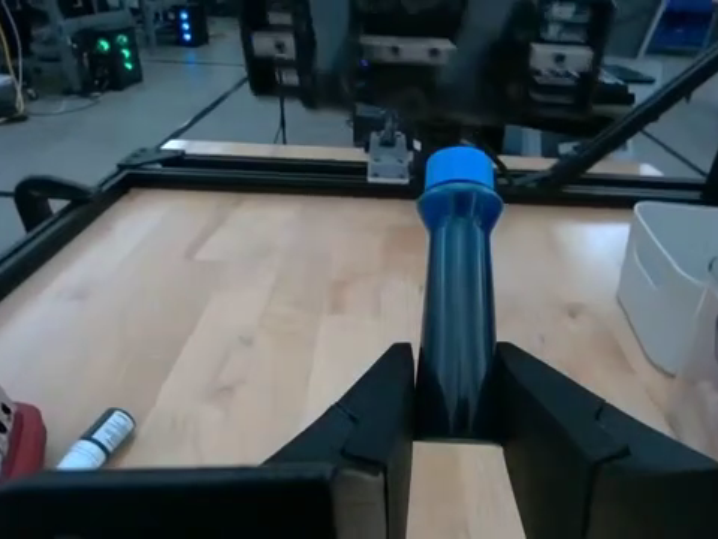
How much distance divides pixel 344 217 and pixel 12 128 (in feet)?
12.808

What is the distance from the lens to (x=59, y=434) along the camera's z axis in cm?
29.6

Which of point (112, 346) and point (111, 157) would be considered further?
point (111, 157)

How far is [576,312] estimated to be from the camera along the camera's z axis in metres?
0.397

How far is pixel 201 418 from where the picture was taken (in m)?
0.305

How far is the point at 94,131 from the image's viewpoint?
3520 millimetres

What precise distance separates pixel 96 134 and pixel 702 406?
387.8 centimetres

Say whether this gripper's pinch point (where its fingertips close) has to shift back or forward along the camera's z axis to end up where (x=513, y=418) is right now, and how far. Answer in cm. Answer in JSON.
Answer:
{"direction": "back", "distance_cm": 2.4}

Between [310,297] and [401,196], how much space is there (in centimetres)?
22.5

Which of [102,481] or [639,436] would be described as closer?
[102,481]

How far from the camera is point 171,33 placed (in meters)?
5.517

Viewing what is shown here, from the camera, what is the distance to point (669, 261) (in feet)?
1.020

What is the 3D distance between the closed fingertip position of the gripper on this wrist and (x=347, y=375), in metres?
0.237

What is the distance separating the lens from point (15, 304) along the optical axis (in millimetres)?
405

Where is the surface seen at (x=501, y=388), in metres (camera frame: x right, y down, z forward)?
(0.027, 0.023, 0.091)

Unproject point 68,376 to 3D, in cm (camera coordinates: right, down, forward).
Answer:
(-19.1, 7.1, 33.6)

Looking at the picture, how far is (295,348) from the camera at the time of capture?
360 millimetres

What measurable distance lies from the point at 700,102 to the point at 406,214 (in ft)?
17.436

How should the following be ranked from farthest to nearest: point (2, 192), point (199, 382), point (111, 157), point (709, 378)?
point (111, 157) > point (2, 192) > point (199, 382) > point (709, 378)

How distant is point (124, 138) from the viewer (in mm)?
3379

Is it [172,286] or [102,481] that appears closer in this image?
[102,481]

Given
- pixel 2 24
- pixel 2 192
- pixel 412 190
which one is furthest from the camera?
pixel 2 24

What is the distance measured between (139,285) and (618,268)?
44.3 cm

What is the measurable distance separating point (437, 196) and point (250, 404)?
23.8 centimetres

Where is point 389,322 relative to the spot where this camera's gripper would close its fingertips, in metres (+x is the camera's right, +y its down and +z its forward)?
(0.005, 0.022, 0.278)

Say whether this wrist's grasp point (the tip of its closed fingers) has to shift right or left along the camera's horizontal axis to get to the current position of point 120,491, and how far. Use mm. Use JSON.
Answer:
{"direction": "left", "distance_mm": 38}

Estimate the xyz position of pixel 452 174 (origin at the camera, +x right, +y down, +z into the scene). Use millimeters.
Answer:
(23, -24, 119)
